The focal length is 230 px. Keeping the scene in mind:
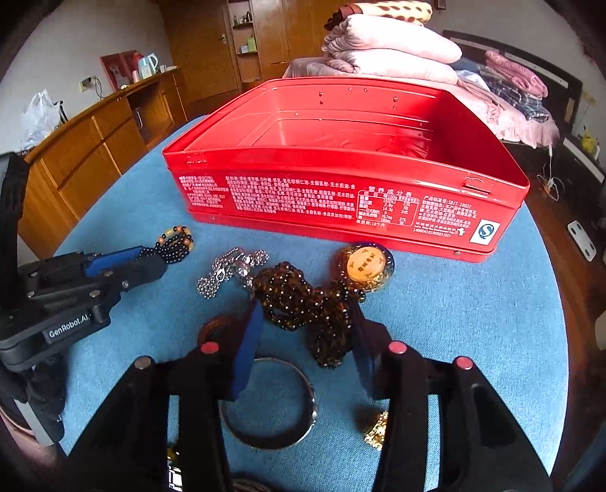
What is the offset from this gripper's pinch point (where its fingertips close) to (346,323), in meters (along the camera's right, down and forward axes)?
(0.018, -0.003, -0.031)

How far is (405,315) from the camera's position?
11.8cm

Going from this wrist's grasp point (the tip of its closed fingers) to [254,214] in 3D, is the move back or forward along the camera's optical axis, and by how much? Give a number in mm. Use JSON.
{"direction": "forward", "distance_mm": 29}

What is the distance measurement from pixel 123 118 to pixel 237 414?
4.603ft

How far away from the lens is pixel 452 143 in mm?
208

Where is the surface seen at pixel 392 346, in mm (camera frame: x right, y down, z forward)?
(31, 35, 73)

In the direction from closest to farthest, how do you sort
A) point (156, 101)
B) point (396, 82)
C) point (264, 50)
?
point (396, 82)
point (156, 101)
point (264, 50)

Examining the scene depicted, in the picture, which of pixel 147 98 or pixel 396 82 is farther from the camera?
pixel 147 98

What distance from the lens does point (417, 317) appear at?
11.6 cm

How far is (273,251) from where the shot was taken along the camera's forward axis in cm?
15.6

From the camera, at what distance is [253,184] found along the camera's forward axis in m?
0.137

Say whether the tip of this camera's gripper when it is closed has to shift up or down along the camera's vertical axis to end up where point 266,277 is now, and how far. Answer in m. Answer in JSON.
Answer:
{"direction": "up", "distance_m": 0.020}

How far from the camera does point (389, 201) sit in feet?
0.393

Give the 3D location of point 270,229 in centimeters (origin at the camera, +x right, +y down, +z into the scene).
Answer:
(-2.4, -1.4, 16.6)

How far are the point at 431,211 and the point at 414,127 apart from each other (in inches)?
8.90

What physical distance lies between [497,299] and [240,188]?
0.187 metres

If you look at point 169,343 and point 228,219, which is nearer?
point 169,343

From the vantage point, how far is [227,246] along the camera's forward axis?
165 millimetres

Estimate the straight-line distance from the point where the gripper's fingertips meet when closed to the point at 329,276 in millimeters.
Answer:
27

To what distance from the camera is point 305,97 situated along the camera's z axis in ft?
0.913

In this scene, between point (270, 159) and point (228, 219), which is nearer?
point (270, 159)

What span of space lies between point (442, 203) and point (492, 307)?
0.257ft

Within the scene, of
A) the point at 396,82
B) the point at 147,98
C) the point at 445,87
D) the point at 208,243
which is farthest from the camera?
the point at 147,98

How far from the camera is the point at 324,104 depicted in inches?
11.09

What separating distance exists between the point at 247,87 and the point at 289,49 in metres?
0.854

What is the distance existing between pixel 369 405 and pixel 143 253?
0.187 meters

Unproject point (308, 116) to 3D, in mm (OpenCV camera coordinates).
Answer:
(6, -192, 301)
